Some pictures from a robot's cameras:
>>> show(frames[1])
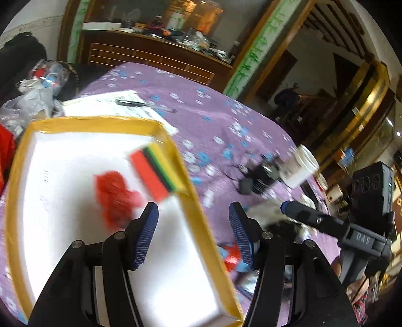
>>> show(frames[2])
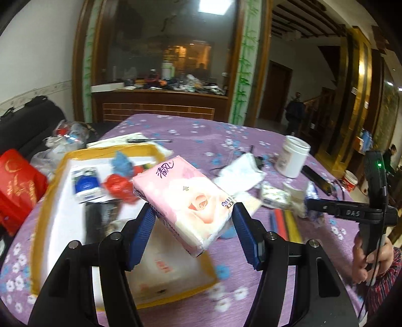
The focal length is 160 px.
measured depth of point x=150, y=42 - 102.4 centimetres
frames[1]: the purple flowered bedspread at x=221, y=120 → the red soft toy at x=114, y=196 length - 37.4 centimetres
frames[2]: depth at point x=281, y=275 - 4.5 centimetres
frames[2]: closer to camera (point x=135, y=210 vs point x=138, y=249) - Point x=138, y=249
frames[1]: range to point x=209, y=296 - 14.1 centimetres
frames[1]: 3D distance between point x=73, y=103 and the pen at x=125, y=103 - 11.8 centimetres
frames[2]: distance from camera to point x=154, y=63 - 114.6 centimetres
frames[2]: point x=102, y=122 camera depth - 123.2 centimetres
